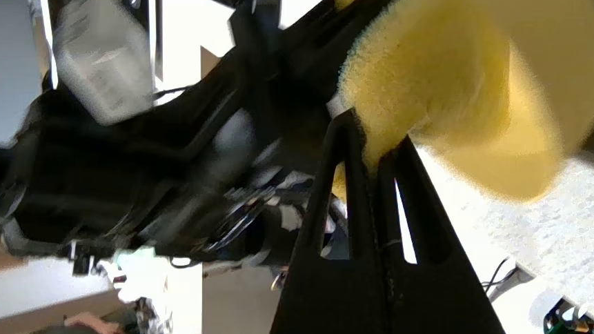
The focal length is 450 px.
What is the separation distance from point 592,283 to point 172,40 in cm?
111.1

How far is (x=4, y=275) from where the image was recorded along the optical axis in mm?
4552

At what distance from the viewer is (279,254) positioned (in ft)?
1.93

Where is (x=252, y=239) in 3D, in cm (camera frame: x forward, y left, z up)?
(56.1, 5.5, -8.9)

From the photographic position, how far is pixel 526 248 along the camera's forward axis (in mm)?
330

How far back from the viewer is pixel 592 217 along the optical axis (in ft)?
0.92

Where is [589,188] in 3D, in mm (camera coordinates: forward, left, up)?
(278, -191, -14)

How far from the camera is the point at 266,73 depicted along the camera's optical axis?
0.700 feet

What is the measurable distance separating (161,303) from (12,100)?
2.947 ft

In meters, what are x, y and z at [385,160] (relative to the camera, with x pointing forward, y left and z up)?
(0.112, -0.023, 0.002)

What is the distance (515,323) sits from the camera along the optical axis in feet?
3.52

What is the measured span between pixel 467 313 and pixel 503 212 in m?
0.30

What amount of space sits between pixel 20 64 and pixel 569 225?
163.5cm

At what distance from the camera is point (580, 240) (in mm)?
290

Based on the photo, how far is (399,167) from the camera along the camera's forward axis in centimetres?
11.1

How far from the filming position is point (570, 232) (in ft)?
0.97

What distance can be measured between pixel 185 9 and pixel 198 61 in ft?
0.40

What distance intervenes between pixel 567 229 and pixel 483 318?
0.27m
